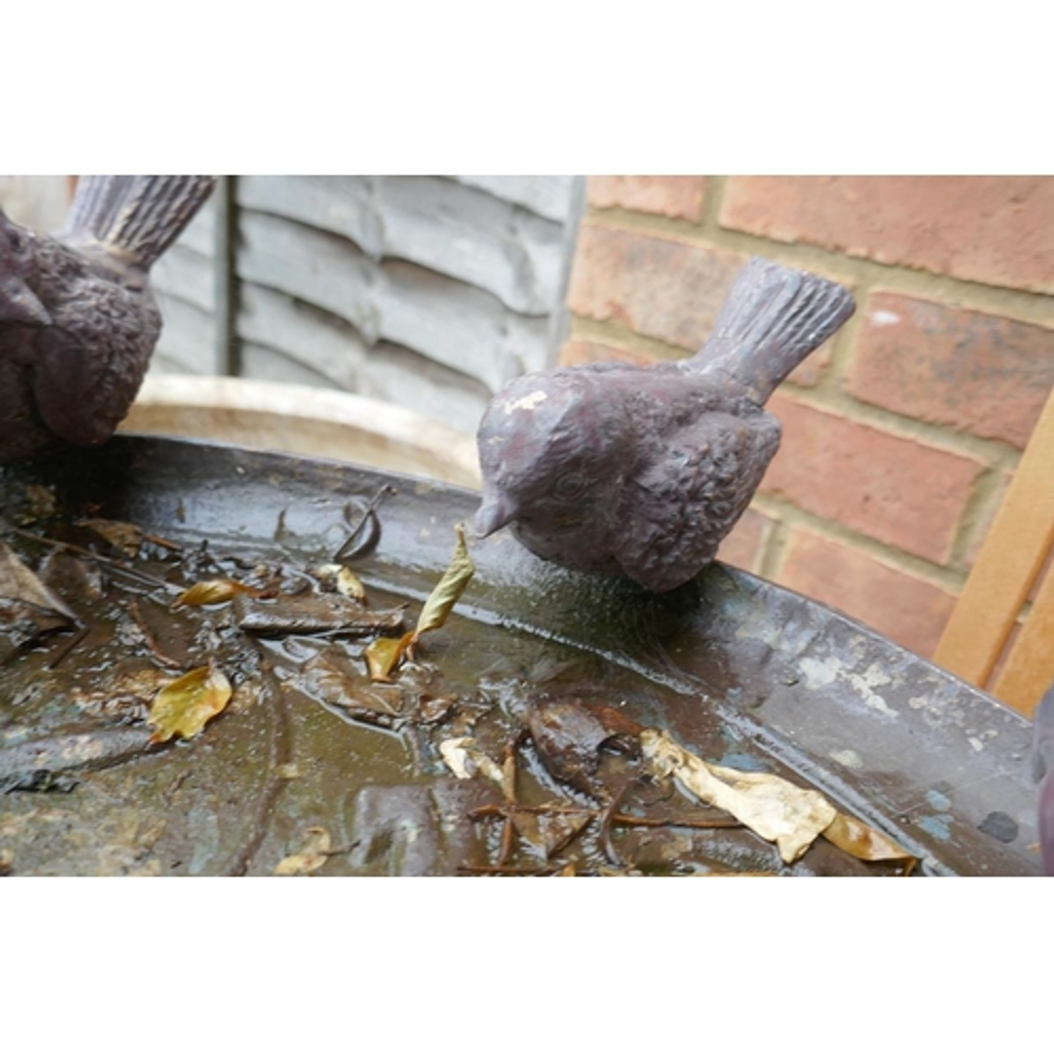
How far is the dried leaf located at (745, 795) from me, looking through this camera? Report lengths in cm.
33.8 cm

